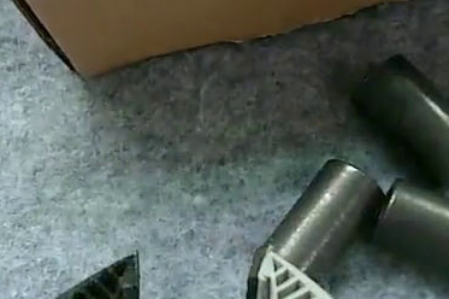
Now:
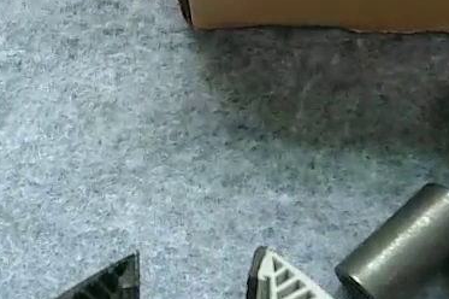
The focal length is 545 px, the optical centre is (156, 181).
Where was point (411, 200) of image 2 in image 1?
[314, 180]
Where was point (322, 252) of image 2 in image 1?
[243, 245]
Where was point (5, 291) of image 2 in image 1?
out of view
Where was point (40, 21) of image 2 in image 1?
out of view
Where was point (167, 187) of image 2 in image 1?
[88, 209]
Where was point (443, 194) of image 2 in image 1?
[342, 169]
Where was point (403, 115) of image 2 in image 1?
[300, 97]
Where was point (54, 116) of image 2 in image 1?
out of view
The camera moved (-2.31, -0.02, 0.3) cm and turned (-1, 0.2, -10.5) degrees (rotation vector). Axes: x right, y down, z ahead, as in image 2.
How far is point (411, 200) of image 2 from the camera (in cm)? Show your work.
Same point in image 1: (314, 180)
Lens distortion: small
Corrected for the turn = (314, 180) rotated by (1, -0.2, 10.5) degrees = (310, 199)
Disparity in x = 310 - 411 = -101 px
Pixels from centre = 310 - 156 = 154 px
Depth = (focal length * move right - pixels from centre * move ahead) / disparity = (545 * (-2.31) - 154 * 0.3) / (-101) = (-1258.95 - 46.2) / (-101) = -1305.15 / (-101) = 12.9 cm
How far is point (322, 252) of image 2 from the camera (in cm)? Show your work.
Same point in image 1: (243, 245)
Lens distortion: small
Corrected for the turn = (243, 245) rotated by (1, -0.2, 10.5) degrees = (229, 250)
Disparity in x = 229 - 322 = -93 px
Pixels from centre = 229 - 156 = 73 px
Depth = (focal length * move right - pixels from centre * move ahead) / disparity = (545 * (-2.31) - 73 * 0.3) / (-93) = (-1258.95 - 21.9) / (-93) = -1280.85 / (-93) = 13.8 cm
